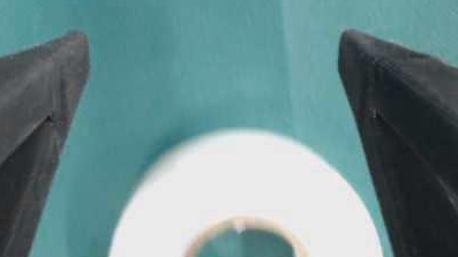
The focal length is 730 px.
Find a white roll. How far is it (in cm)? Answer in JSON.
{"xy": [245, 209], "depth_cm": 20.0}
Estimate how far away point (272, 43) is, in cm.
21.6
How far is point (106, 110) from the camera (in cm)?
21.5
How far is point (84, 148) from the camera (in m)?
0.216
